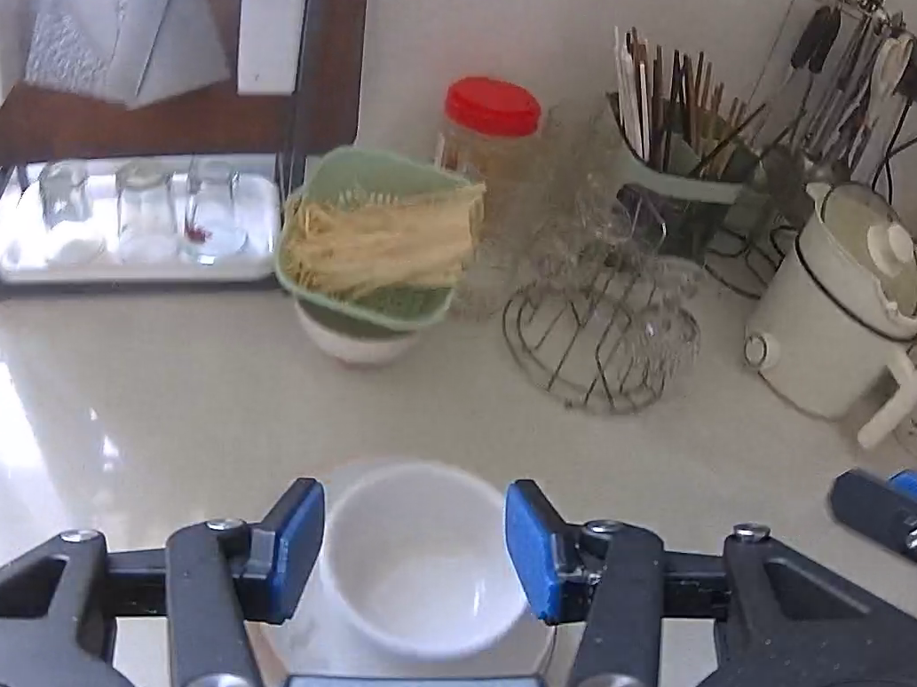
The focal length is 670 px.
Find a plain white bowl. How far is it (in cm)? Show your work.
Position in the image: (360, 345)
Opposite edges: (302, 327), (402, 354)
Span in pixels = sqrt((402 - 302)**2 + (354 - 327)**2) = 104 px
Physical span ~ 7.9 cm
Distance from the camera = focal length * physical span / span in pixels = 670 * 7.9 / 104 = 50.9 cm
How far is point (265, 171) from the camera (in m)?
0.68
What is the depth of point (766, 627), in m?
0.07
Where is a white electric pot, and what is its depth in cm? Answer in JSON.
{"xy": [853, 293], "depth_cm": 52.2}
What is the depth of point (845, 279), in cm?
52.5
